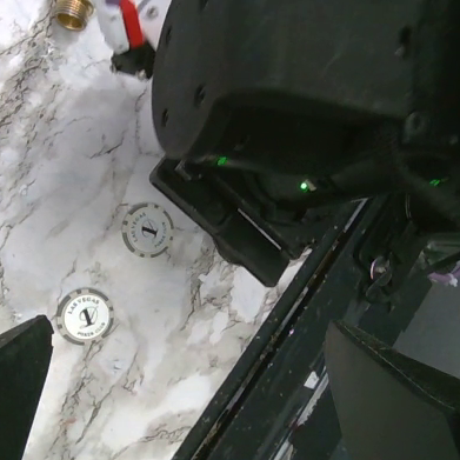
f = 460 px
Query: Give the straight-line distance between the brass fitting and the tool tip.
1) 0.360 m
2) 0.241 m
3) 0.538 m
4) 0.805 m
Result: 2)
